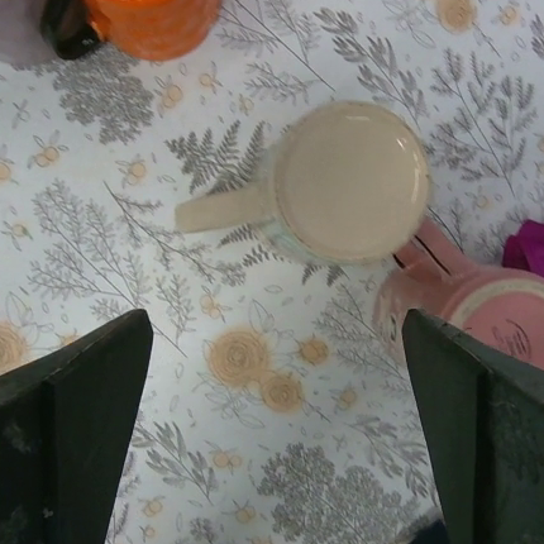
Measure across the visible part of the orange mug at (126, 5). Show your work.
Real span ≈ 10.7 cm
Endpoints: (46, 5), (219, 5)
Span in pixels = 219 − 46 = 173 px
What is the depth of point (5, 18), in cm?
27.7
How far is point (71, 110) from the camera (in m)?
0.34
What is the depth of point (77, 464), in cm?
9.7
